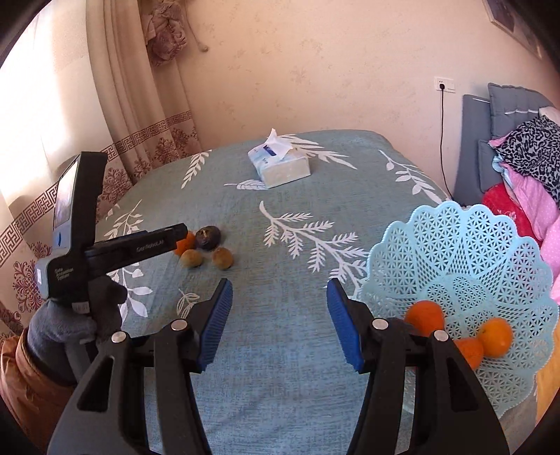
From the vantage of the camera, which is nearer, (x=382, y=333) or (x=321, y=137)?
(x=382, y=333)

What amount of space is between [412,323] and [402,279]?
54 millimetres

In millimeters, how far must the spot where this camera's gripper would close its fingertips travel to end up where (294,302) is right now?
90

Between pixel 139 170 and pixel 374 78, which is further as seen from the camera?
pixel 374 78

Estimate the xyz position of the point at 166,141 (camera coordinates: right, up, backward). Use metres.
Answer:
(-0.470, 0.372, -0.771)

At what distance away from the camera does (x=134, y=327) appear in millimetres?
208

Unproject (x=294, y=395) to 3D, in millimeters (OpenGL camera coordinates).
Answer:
(14, -133, -135)

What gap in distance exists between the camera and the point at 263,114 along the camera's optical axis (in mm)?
1041

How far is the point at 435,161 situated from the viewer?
1.096 m

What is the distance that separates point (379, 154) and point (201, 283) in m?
0.438

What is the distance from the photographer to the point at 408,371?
11.8 cm

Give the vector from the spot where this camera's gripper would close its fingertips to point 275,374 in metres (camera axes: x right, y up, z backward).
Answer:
(-0.003, -0.087, -0.025)

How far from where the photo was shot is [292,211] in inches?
12.86

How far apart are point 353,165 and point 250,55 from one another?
3.036 ft

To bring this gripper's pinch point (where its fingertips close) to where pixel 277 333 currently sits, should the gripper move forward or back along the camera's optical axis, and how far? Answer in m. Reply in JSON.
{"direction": "forward", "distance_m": 0.057}

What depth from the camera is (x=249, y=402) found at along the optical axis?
13.3 centimetres

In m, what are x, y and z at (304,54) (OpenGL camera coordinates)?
(0.139, 0.892, -0.822)

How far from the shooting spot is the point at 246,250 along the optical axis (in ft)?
0.929

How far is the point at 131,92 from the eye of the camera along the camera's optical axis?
572 mm

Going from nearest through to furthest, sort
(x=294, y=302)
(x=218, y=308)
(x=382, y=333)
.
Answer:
(x=382, y=333) → (x=218, y=308) → (x=294, y=302)

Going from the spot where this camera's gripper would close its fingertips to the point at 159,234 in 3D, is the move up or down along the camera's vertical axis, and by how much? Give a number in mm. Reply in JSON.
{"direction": "up", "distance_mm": 33}

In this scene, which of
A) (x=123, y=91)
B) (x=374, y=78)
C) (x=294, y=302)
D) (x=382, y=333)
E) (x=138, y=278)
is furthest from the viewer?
(x=374, y=78)

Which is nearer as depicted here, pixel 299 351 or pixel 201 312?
pixel 201 312

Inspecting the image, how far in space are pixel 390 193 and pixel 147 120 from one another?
90.8cm

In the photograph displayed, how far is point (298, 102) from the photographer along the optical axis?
99.2 centimetres

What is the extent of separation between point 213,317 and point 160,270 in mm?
246

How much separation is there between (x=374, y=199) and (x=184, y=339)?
316 mm
